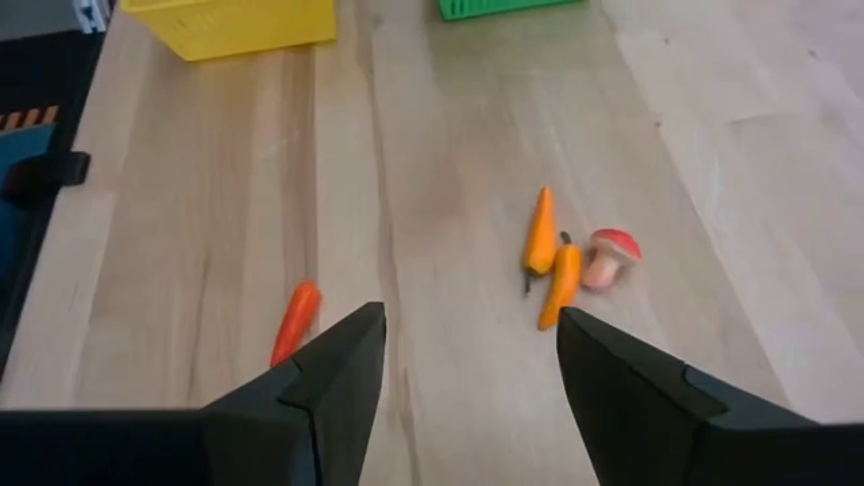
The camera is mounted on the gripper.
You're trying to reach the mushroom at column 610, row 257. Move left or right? To center on the mushroom at column 610, row 257, the arm must translate right.
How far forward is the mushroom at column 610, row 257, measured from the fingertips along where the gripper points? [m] To be level with the mushroom at column 610, row 257, the gripper must still advance 0.126 m.
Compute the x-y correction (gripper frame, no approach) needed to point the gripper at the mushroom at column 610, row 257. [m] To line the gripper up with the mushroom at column 610, row 257 in its own frame, it should move 0.085 m to the right and 0.034 m down.
